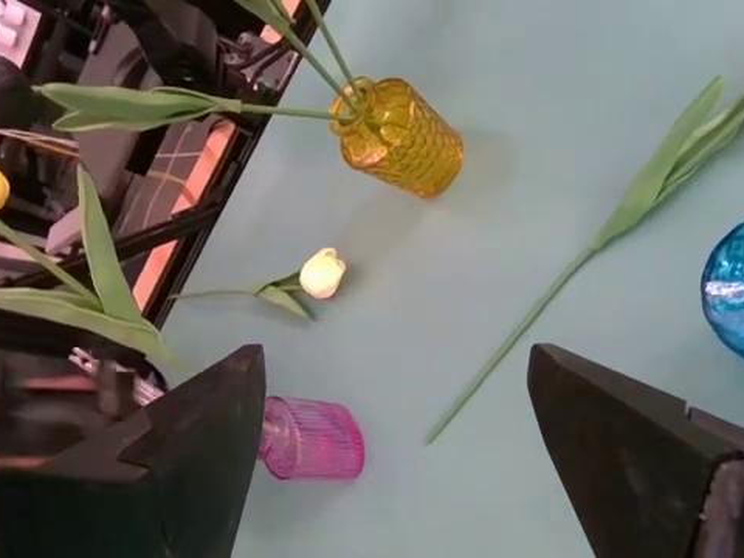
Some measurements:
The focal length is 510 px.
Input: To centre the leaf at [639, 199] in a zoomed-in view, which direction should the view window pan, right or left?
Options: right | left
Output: right
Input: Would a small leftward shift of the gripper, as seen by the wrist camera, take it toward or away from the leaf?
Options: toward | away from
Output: away from
